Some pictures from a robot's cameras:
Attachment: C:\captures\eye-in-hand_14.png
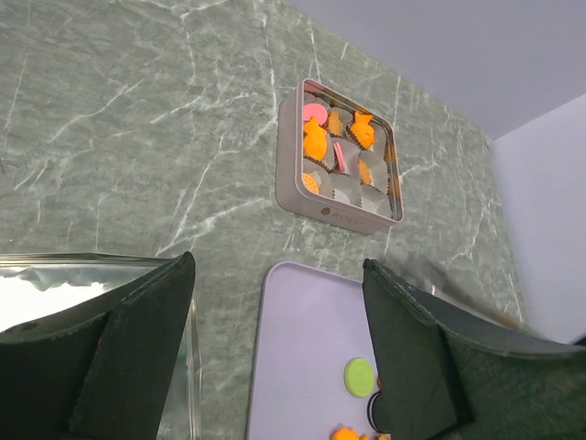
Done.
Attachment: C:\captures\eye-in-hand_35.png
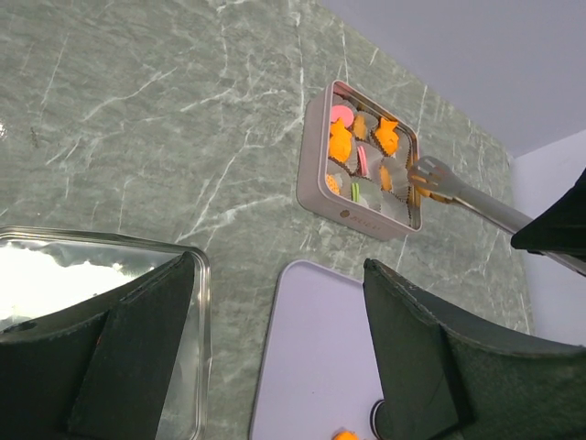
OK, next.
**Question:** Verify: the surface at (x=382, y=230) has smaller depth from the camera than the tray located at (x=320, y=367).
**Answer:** Nope

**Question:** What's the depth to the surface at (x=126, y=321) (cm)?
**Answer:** 9.0 centimetres

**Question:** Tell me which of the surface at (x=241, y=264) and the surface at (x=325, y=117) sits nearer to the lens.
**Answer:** The surface at (x=241, y=264)

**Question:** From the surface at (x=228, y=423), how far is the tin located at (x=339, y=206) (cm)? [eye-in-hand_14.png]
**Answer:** 27.3 centimetres

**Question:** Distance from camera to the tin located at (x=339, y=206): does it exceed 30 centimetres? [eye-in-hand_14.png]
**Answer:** Yep

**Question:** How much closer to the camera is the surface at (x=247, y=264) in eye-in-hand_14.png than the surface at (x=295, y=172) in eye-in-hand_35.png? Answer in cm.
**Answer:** 6.6 centimetres

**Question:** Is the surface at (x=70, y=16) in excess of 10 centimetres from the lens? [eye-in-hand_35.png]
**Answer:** Yep

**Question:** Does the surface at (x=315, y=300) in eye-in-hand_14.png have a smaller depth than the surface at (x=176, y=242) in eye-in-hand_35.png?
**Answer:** Nope

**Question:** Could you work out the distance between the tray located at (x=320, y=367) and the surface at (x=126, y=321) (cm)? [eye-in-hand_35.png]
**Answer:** 35.9 centimetres

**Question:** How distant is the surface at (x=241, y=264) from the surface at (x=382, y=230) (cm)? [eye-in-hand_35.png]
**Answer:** 21.7 centimetres

